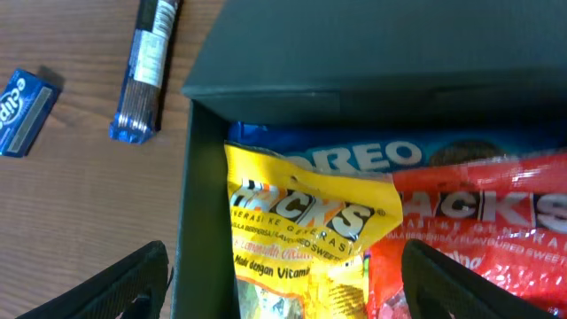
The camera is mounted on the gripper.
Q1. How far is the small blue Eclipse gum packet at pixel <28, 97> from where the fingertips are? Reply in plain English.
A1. The fingertips are 29.4 centimeters from the small blue Eclipse gum packet at pixel <28, 97>.

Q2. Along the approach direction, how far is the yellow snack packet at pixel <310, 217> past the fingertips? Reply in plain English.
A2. Something like 4.9 centimeters.

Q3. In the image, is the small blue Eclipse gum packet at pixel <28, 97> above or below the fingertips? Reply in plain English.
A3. In the image, the small blue Eclipse gum packet at pixel <28, 97> is above the fingertips.

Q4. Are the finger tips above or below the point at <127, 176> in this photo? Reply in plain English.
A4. The finger tips appear below the point at <127, 176> in the photo.

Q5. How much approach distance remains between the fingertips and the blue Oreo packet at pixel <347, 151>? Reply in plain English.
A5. The blue Oreo packet at pixel <347, 151> is 7.4 centimeters ahead.

